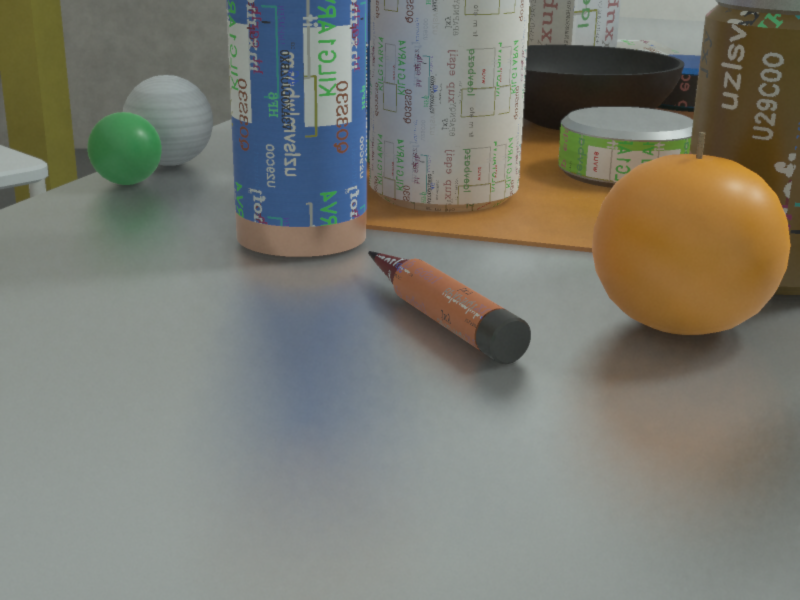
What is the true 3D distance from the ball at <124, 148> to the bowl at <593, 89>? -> Around 32.3 centimeters
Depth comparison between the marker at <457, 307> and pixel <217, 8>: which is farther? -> Pixel <217, 8>
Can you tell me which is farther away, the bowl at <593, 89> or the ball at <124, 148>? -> The bowl
